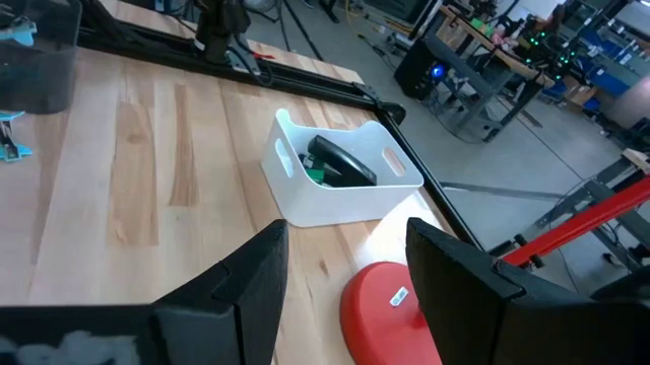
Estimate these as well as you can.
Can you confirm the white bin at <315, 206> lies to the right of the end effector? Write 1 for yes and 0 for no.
0
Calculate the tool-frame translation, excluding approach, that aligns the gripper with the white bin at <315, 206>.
left by 0.8 inches, then down by 4.1 inches
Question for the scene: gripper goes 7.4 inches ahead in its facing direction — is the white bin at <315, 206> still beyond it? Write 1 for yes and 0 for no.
1
